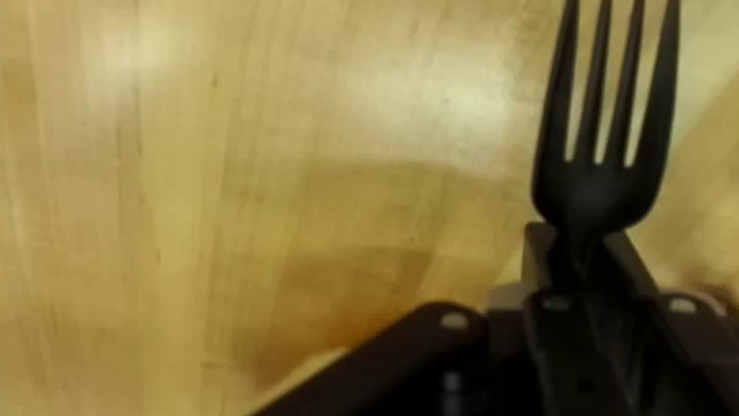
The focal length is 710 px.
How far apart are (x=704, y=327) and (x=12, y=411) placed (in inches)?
14.33

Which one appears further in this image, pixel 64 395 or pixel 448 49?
pixel 64 395

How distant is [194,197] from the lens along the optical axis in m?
0.24

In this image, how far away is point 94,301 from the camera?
29.7 centimetres

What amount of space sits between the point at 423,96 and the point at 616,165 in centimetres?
7.1

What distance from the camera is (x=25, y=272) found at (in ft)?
0.94

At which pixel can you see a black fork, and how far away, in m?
[597, 196], 0.147 m

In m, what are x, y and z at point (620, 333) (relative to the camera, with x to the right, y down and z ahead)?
(0.051, 0.026, 0.140)

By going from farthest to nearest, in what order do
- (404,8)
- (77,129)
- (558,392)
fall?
(77,129) > (404,8) > (558,392)

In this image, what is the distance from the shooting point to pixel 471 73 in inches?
7.59

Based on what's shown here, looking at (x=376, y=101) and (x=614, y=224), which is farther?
(x=376, y=101)

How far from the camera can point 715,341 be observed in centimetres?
11.0

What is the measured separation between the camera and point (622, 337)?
0.14 m

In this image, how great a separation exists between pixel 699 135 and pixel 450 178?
7.7 centimetres

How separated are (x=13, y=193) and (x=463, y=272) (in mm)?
155

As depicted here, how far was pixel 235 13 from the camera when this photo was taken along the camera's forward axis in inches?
7.36

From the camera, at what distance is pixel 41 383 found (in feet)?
1.17

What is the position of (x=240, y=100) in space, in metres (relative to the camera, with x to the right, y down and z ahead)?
(-0.036, -0.031, 0.209)
